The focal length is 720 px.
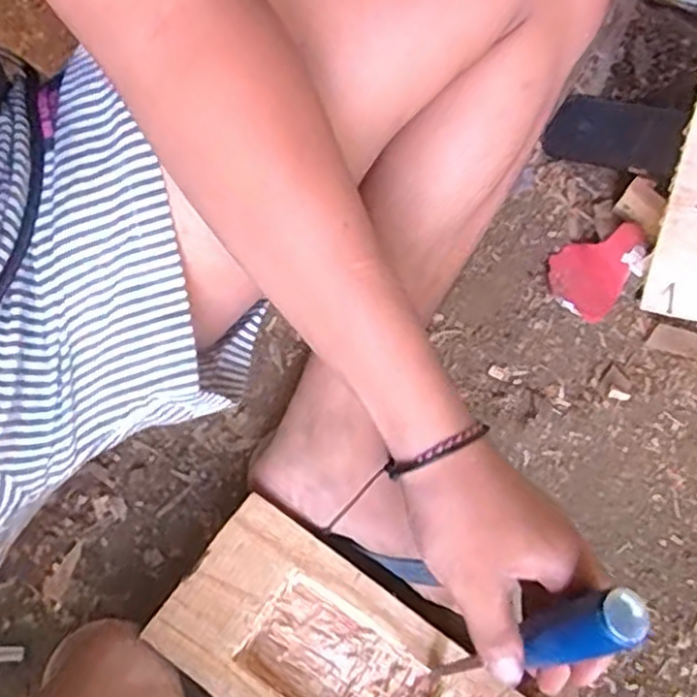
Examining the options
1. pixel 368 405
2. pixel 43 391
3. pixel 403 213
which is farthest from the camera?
pixel 403 213

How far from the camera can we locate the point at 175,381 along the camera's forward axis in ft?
1.20

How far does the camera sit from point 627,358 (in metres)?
0.63

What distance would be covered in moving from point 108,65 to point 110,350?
13.5cm

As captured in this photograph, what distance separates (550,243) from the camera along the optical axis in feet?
2.19

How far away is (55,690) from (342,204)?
0.34 meters

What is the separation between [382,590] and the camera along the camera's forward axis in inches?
19.62

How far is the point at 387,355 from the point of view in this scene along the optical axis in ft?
1.01

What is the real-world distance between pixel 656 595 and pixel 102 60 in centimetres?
52.8

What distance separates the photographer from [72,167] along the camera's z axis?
0.35 m

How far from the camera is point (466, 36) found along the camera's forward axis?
354 mm

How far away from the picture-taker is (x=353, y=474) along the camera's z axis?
484 millimetres

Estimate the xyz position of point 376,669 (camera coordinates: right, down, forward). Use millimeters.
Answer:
(19, 219, 496)

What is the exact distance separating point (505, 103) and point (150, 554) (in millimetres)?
408

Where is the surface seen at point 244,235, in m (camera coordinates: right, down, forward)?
(-0.044, -0.048, 0.309)

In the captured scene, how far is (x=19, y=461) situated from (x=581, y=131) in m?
0.57

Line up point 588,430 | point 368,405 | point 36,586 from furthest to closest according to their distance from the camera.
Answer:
1. point 588,430
2. point 36,586
3. point 368,405

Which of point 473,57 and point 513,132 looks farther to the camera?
point 513,132

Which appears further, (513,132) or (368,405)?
(513,132)

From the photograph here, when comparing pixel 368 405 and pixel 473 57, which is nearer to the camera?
pixel 368 405

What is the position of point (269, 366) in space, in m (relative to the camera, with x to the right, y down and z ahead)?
(-0.067, 0.016, 0.620)

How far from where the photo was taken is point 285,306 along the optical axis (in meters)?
0.32

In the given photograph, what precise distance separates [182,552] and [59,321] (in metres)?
0.27
